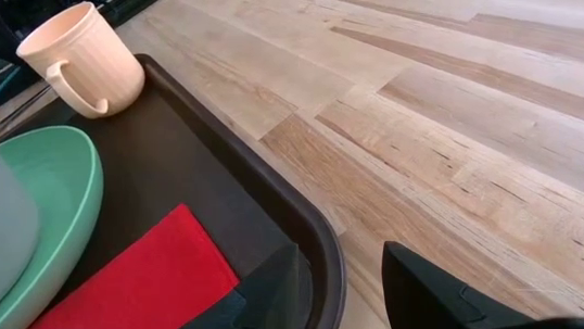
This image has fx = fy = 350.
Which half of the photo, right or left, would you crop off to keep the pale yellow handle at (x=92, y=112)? right
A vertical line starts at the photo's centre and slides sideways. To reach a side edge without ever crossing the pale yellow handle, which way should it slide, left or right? right
